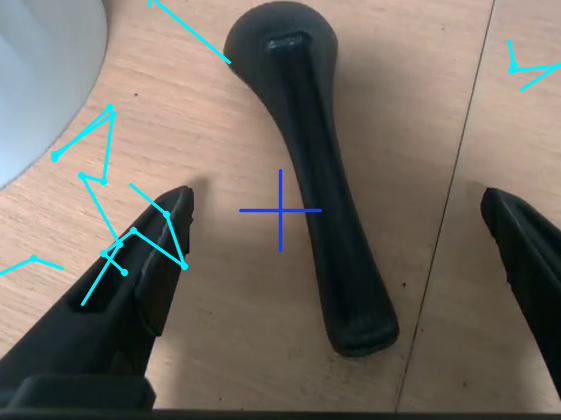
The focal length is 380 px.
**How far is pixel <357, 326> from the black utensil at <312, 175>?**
49 mm or so.

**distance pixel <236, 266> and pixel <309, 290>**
approx 28 mm

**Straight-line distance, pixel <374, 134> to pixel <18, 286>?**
142 mm or so.

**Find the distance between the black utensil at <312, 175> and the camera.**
About 126 mm from the camera.

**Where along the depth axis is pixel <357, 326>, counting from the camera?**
Looks like 112 mm.

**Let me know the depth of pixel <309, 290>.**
About 135 mm from the camera.

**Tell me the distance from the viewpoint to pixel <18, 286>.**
Maybe 146 mm.

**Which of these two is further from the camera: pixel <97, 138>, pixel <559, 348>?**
It's pixel <97, 138>.

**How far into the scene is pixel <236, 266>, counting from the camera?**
It's roughly 140 mm from the lens.

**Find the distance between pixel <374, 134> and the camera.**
Looks like 143 mm.

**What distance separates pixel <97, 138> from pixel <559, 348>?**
Somewhere around 170 mm.

